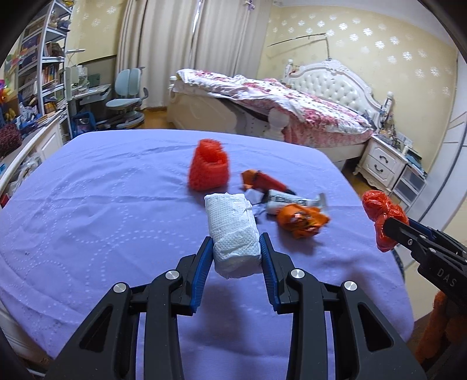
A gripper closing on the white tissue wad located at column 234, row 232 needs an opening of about 3 cm.
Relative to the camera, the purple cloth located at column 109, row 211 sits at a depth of 20 cm.
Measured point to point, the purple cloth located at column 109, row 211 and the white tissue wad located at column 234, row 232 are 19 cm apart.
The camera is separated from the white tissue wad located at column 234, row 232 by 11 cm.
